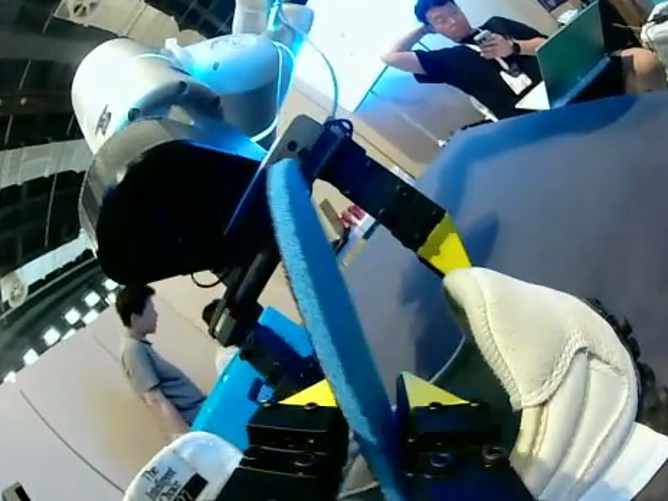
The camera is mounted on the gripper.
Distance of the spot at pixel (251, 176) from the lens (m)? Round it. 0.14 metres
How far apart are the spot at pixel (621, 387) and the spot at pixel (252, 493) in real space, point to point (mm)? 108 millimetres
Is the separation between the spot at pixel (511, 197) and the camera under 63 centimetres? Yes
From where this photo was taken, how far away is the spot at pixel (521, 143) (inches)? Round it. 15 inches
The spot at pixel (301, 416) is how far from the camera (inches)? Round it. 3 inches
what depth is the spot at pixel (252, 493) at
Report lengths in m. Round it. 0.05 metres
